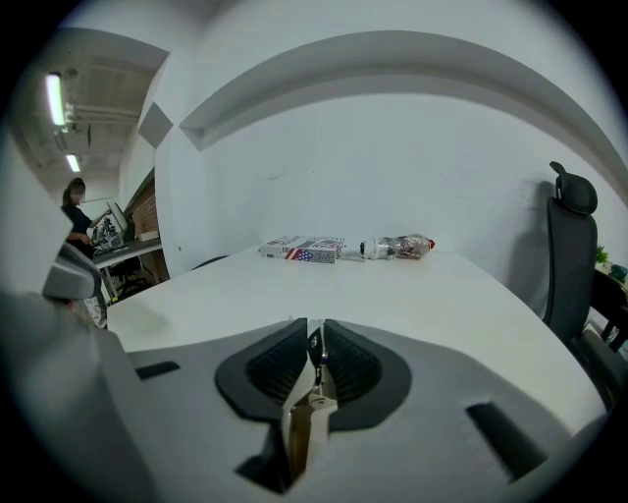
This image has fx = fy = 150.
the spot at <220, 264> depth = 0.424 metres
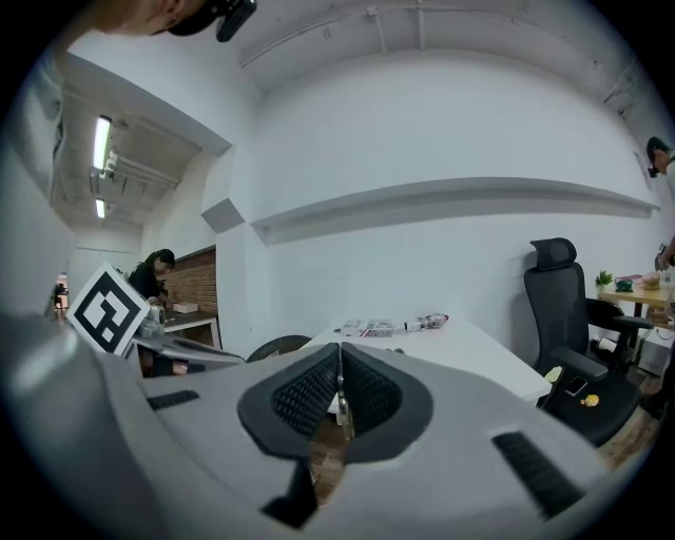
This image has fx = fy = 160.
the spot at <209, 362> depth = 0.119 metres
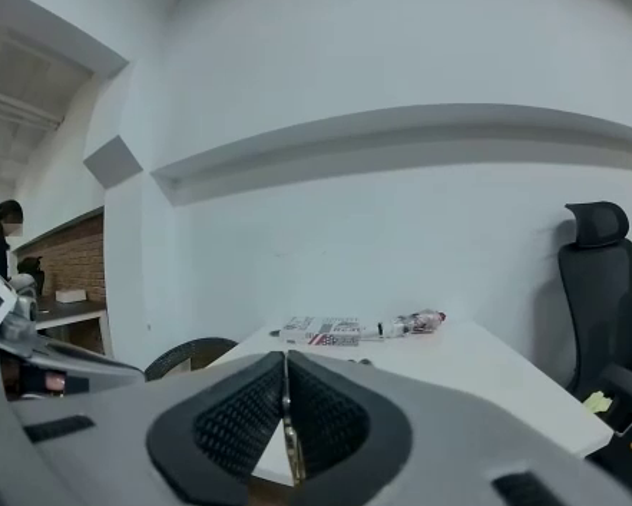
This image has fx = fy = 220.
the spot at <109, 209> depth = 0.851 metres
